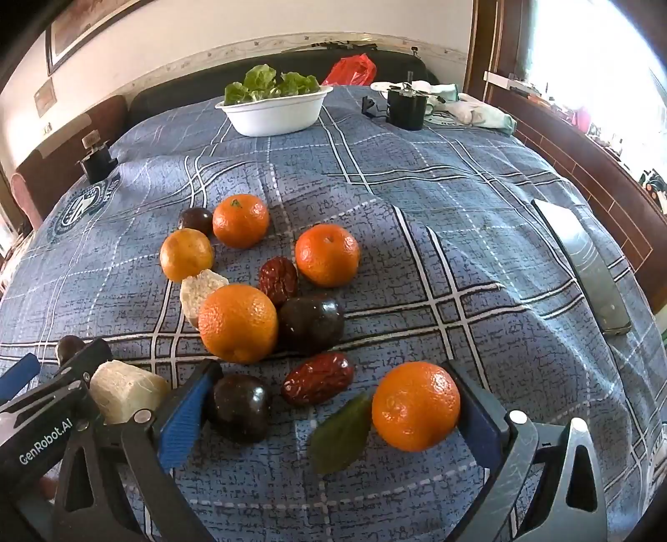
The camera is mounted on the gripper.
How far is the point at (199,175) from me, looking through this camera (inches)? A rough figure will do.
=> 8
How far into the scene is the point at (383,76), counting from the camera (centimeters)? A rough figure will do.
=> 101
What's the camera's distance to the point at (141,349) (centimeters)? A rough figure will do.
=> 12
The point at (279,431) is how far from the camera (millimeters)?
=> 97
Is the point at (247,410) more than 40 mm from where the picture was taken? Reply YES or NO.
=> YES
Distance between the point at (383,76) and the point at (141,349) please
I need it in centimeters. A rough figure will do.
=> 153
